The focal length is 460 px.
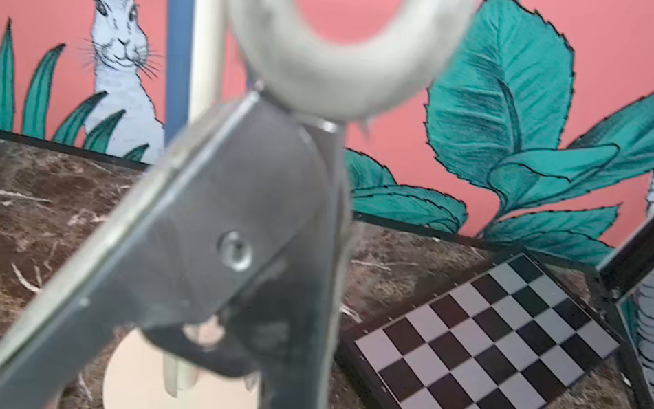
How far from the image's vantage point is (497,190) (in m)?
0.617

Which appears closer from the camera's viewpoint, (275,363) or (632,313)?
(275,363)

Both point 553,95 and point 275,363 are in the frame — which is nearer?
point 275,363

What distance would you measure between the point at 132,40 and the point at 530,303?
1.699 ft

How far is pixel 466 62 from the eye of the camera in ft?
1.706

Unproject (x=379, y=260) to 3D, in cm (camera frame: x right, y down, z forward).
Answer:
(5.9, 6.4, 55.8)

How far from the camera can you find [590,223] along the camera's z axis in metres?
0.638

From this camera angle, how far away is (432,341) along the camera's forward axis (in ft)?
1.507

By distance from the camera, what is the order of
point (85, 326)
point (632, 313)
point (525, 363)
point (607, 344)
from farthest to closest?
point (632, 313)
point (607, 344)
point (525, 363)
point (85, 326)

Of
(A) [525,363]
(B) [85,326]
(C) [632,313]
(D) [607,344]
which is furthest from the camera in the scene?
(C) [632,313]

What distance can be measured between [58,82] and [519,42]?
52.4cm

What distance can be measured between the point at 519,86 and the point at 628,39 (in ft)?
0.320

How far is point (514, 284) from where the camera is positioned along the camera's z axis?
54.0cm

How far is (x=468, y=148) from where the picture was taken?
582 millimetres

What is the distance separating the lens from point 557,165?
0.590 m

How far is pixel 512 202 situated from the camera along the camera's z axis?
24.68 inches

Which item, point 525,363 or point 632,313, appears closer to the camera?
point 525,363

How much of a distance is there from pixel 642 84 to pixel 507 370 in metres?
0.308

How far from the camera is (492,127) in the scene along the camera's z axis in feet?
1.850

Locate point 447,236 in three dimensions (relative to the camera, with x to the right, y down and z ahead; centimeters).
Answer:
(15.2, 4.2, 62.5)

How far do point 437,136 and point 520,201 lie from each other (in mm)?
145

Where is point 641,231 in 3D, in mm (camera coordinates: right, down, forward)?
(391, 35, 636)

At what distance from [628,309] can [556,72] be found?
0.331 metres
